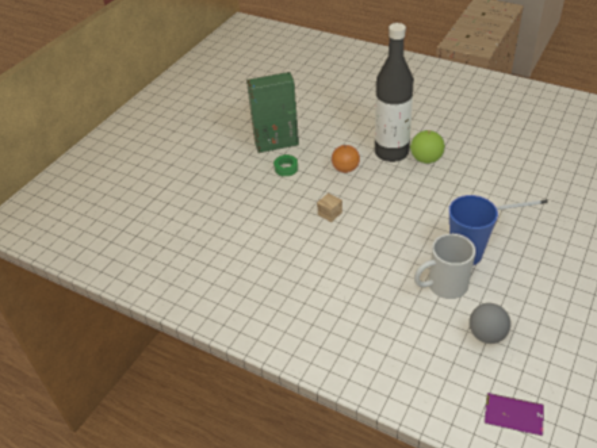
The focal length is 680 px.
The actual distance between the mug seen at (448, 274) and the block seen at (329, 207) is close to 0.29 m.
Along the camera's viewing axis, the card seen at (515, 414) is 1.02 m out.
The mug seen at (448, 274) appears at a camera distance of 1.14 m.
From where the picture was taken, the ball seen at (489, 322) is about 1.07 m away.
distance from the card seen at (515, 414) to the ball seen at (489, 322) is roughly 0.14 m
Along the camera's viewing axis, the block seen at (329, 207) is 1.31 m out.
